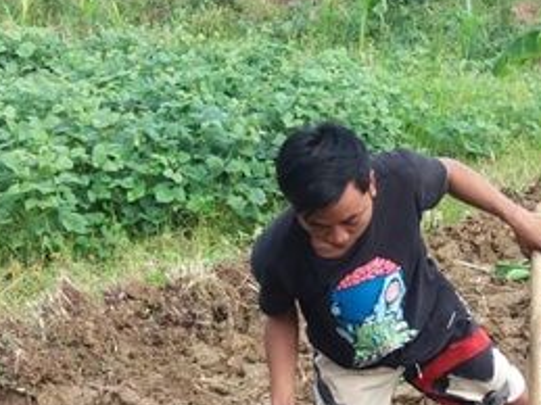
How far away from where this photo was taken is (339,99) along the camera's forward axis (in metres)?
7.42

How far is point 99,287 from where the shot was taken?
19.3ft

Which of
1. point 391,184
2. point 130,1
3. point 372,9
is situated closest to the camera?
point 391,184

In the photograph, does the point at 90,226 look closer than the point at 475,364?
No

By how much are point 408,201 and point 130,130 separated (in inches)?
137

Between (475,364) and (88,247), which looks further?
(88,247)

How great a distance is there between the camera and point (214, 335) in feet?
17.8

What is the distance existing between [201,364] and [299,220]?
2.15 metres

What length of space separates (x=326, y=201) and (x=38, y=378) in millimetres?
2264

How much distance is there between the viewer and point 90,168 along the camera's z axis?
6.64 metres

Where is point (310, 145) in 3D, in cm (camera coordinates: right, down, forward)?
(9, -12, 290)

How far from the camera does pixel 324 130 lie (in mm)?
2952

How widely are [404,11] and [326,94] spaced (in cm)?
658

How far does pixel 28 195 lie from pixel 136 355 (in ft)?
4.53

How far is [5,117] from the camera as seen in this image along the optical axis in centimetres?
670

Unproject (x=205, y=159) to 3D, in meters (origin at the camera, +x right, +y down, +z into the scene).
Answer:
(-0.32, -0.21, 6.68)

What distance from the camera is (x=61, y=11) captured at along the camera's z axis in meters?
14.3

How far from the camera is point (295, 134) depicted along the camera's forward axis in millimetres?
2968

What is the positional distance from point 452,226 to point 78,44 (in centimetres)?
412

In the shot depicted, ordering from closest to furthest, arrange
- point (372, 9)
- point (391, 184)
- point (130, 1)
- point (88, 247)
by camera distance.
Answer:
point (391, 184) < point (88, 247) < point (372, 9) < point (130, 1)

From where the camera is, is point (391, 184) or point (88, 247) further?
point (88, 247)

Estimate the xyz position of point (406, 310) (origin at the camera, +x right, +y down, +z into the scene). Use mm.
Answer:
(336, 266, 3303)

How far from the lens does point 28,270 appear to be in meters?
6.17
